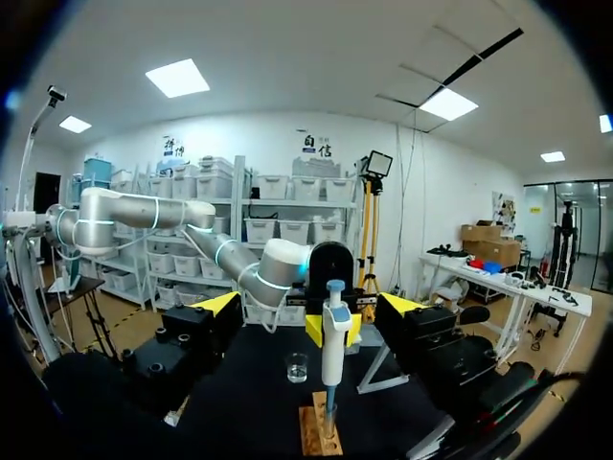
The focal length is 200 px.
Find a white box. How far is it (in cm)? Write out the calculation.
Pixel: (294, 230)
Edges: (280, 230), (307, 233)
Size in pixels = √((307 − 280)² + (233 − 230)²) = 27 px
Real size ≈ 25.1 cm
Distance = focal length × real size / size in pixels = 200 × 25.1 / 27 = 185.9 cm
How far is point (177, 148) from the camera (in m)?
2.208
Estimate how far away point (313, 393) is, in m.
0.350
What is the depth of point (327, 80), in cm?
170.8
